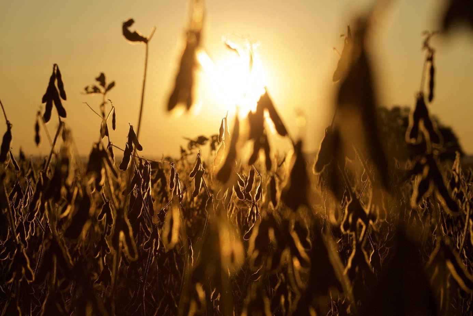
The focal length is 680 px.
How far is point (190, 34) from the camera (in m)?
0.56
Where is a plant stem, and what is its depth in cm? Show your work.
Pixel: (143, 83)
Edges: (137, 138), (153, 27)
Size in pixels = √((153 - 137)² + (138 - 27)²) = 112 px
Real size ≈ 13.3 cm
Depth = focal length × real size / size in pixels = 680 × 13.3 / 112 = 80.8 cm
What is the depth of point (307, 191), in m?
0.63
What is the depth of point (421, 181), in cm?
62.1
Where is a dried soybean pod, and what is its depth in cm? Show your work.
Pixel: (431, 77)
Edges: (431, 101), (432, 51)
Size in pixels = √((432 - 431)² + (101 - 51)²) = 50 px
Real size ≈ 4.4 cm
Depth = focal length × real size / size in pixels = 680 × 4.4 / 50 = 59.8 cm
